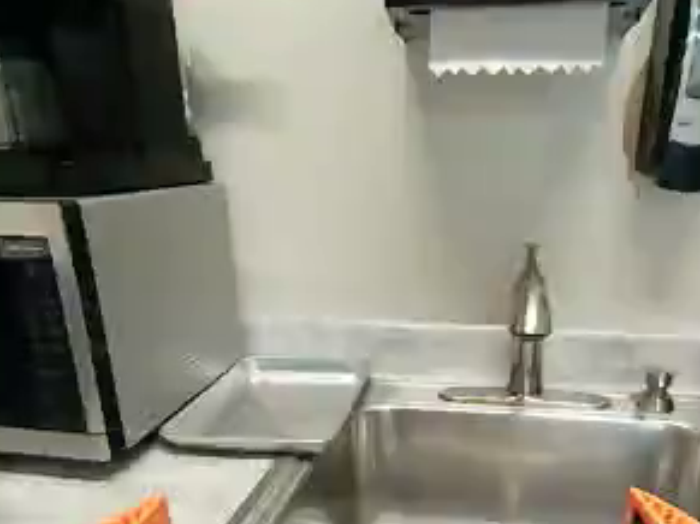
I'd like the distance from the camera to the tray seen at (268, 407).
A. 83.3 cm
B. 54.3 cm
A
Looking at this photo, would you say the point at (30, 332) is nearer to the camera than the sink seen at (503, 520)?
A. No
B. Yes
B
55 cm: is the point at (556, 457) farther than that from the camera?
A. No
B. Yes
B
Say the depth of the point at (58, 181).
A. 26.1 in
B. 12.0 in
A
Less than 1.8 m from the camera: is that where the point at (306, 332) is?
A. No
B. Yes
B
